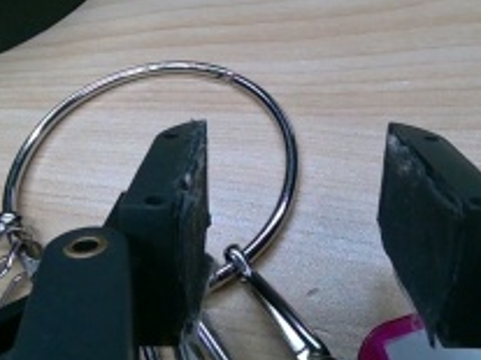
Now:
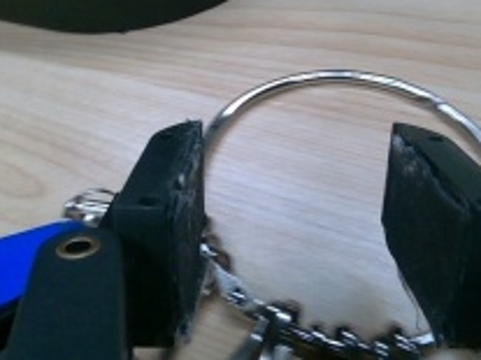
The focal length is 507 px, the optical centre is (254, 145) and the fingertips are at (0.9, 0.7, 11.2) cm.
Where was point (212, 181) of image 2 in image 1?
[34, 183]
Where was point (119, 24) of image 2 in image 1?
out of view
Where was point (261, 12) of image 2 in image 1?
[88, 26]
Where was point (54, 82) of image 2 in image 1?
out of view
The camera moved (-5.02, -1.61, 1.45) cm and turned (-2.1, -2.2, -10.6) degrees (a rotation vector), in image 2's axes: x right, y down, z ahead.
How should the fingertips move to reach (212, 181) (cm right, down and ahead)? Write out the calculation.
Same point in image 1: (34, 183)
Lens distortion: small
Corrected for the turn = (34, 183) rotated by (2.1, 2.2, 10.6) degrees = (55, 125)
Parallax in x = 55 - 212 = -157 px
Pixels from centre = 55 - 254 = -199 px
Depth = (focal length · move right - pixels from centre · move ahead) / parallax = (507 · (-5.02) - (-199) · 1.45) / (-157) = (-2545.14 - (-288.55)) / (-157) = -2256.59 / (-157) = 14.4 cm
Right of the camera = (x - centre x) · depth / focal length = (212 - 254) · 14.4 / 507 = -1.2 cm
Down from the camera = (y - centre y) · depth / focal length = (181 - 145) · 14.4 / 507 = 1.0 cm
From the fingertips = (right, down, depth) - fingertips = (-1.2, 1.0, 14.4) - (0.9, 0.7, 11.2) = (-2.1, 0.3, 3.2) cm
Between the fingers? no
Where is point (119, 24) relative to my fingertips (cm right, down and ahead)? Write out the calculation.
Same point in image 1: out of view, so can't triangulate
Depth by eye ≈ 18.1 cm
Right of the camera = (x - centre x) · depth / focal length = (119 - 254) · 18.1 / 507 = -4.8 cm
Down from the camera = (y - centre y) · depth / focal length = (24 - 145) · 18.1 / 507 = -4.3 cm
From the fingertips = (right, down, depth) - fingertips = (-4.8, -4.3, 18.1) - (0.9, 0.7, 11.2) = (-5.7, -5.0, 6.9) cm
Between the fingers? no
